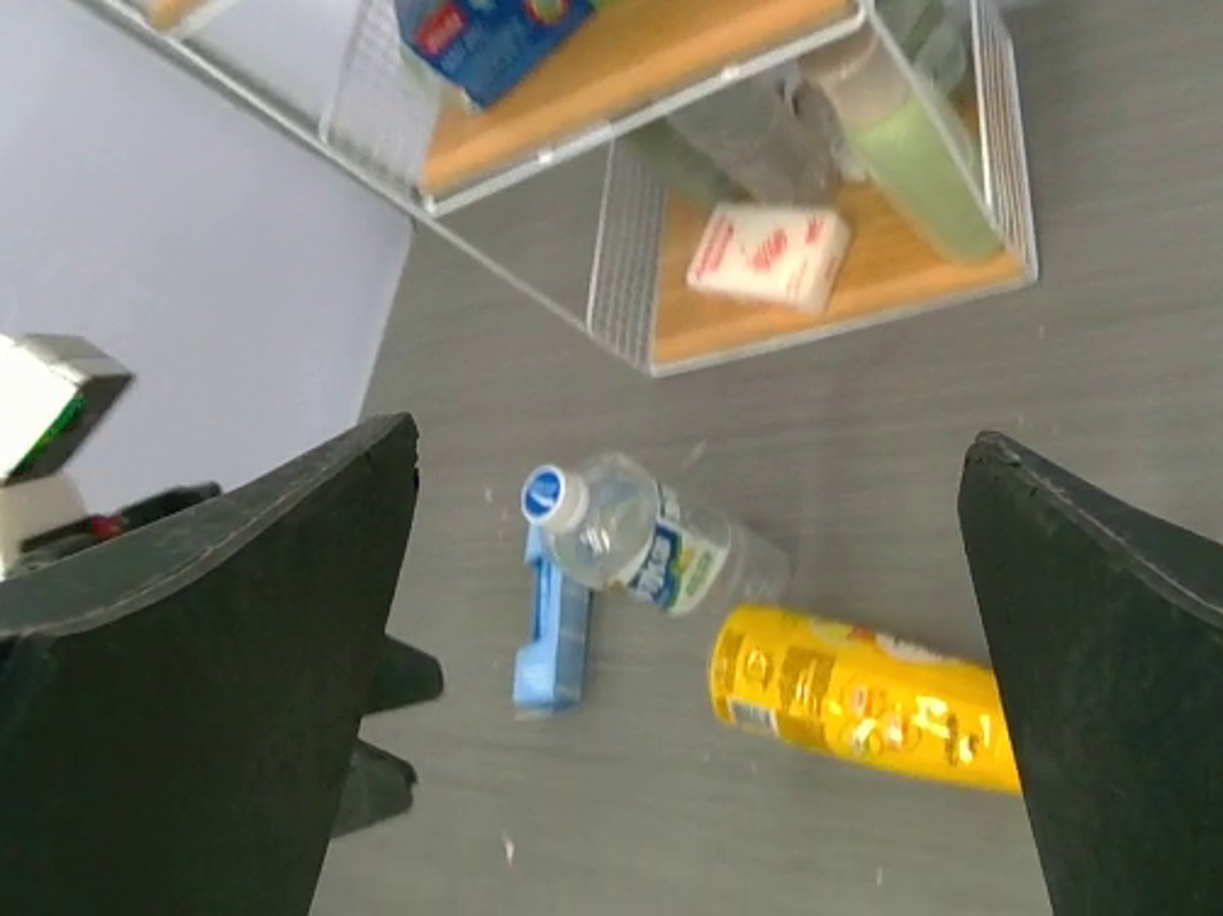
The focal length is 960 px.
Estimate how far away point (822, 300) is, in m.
0.655
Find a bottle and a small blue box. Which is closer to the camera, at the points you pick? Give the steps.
Bottle: at (617, 527), depth ≈ 48.6 cm
Small blue box: at (554, 661), depth ≈ 64.3 cm
Compare the depths: 48.6 < 64.3
Closer to the camera: bottle
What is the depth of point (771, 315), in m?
0.687
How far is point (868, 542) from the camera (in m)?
0.582
